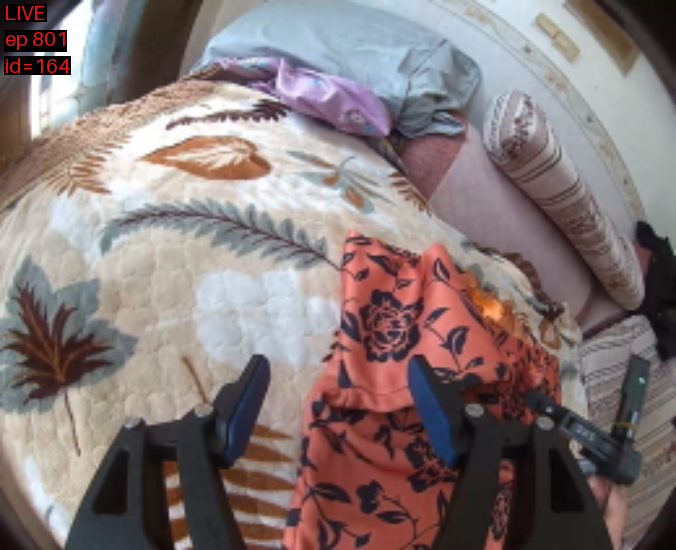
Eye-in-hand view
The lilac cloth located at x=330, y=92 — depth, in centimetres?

33.2 centimeters

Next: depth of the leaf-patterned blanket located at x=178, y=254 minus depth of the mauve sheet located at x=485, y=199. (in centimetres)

-28.3 centimeters

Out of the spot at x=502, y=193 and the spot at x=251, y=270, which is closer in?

the spot at x=251, y=270

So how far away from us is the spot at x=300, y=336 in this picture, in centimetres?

19.6 centimeters

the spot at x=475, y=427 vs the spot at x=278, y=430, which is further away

the spot at x=278, y=430

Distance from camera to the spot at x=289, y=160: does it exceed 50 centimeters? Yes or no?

no

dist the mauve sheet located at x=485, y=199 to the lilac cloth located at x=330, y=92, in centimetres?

37.4 centimeters

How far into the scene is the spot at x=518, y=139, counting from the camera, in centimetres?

32.0 centimeters

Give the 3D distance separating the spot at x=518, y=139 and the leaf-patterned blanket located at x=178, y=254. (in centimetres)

53.1 centimeters

